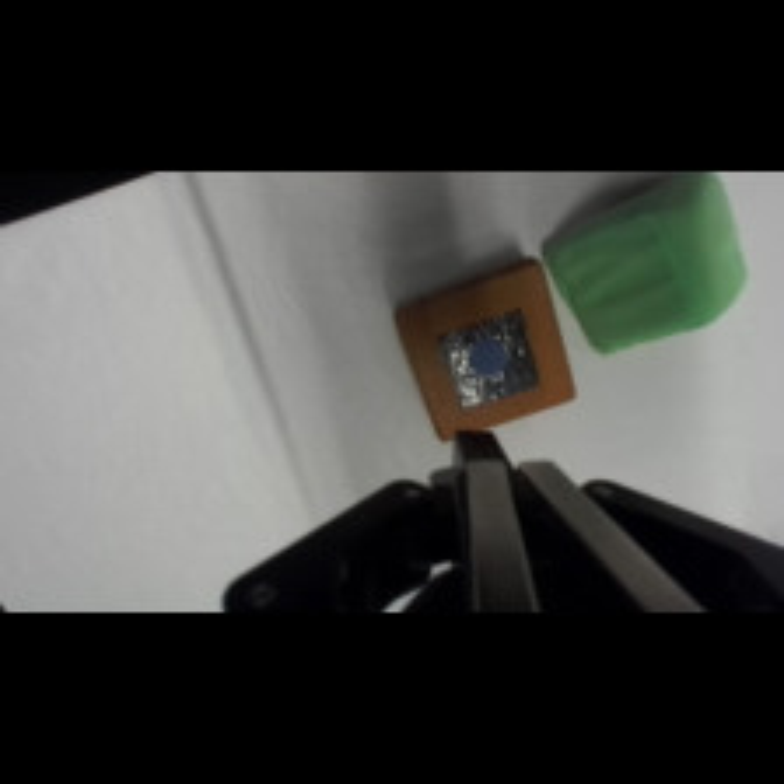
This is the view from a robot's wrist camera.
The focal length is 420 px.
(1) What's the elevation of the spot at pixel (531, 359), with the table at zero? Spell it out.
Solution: four centimetres
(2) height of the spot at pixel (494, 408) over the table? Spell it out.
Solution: four centimetres
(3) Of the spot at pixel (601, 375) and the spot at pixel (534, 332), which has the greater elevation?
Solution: the spot at pixel (534, 332)
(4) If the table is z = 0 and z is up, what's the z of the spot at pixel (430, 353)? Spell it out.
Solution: four centimetres
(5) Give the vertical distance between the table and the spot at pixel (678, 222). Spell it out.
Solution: five centimetres
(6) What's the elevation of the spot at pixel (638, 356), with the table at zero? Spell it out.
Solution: zero centimetres
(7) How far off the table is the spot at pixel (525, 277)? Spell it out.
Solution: four centimetres
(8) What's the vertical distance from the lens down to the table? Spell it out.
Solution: twenty-nine centimetres
